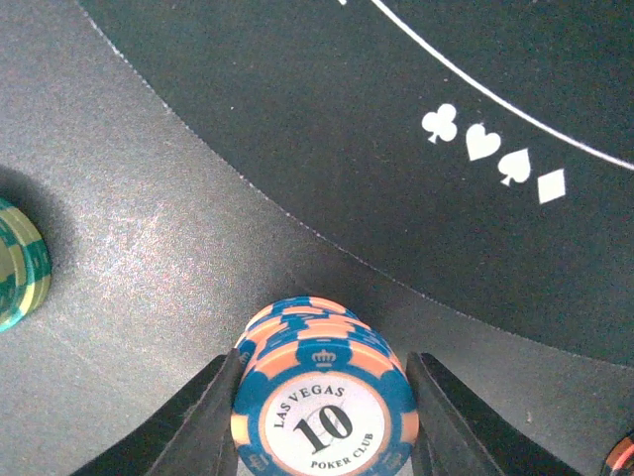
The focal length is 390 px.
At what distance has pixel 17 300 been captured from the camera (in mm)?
98

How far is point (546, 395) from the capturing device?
113 millimetres

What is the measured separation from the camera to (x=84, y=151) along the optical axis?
0.10 metres

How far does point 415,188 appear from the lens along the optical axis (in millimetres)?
97

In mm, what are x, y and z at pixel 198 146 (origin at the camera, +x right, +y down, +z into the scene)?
(-29, -23, 98)

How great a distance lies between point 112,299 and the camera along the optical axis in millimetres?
109

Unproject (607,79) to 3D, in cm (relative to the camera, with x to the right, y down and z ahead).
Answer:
(6.9, -3.7, 9.0)

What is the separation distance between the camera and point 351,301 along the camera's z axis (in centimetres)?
10.7

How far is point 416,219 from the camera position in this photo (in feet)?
0.33

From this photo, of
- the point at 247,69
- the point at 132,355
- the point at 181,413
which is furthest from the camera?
the point at 132,355

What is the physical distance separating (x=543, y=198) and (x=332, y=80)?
0.198 feet

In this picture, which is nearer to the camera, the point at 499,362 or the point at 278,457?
the point at 278,457

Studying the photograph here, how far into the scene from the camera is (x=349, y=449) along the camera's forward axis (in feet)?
0.27

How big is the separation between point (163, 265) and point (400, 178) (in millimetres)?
67

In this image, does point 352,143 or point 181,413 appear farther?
point 352,143

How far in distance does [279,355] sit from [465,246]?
5.6cm

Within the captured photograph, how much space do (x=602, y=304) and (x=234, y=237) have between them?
0.331 feet

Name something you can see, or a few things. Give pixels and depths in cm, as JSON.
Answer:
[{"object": "round mat", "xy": [327, 119], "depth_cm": 9.3}, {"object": "bare table", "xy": [149, 248], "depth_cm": 10.5}]
